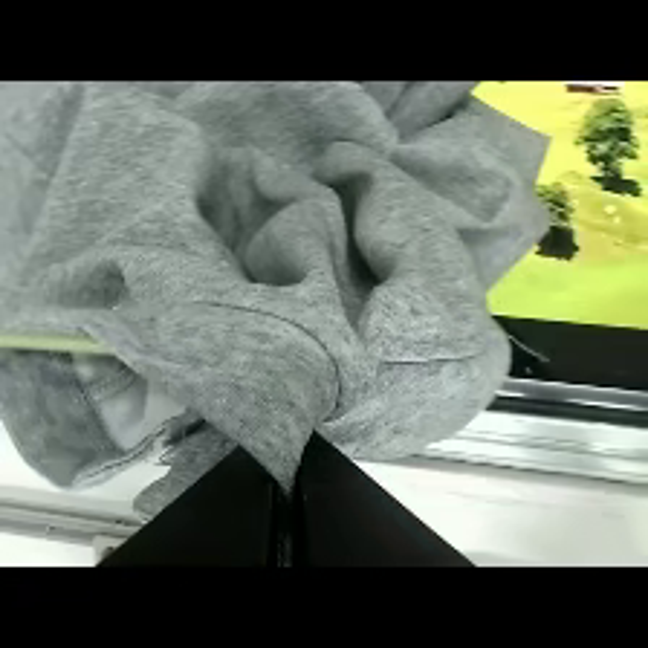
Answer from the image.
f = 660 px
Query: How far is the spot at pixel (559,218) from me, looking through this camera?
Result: approx. 0.398 m
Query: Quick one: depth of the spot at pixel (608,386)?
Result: approx. 0.424 m
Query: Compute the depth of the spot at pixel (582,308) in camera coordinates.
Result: approx. 0.413 m
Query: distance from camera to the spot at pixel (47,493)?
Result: approx. 0.529 m
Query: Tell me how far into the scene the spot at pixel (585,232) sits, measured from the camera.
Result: approx. 0.398 m
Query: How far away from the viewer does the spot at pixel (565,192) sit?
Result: approx. 0.394 m
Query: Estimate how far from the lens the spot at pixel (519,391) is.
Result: approx. 0.436 m
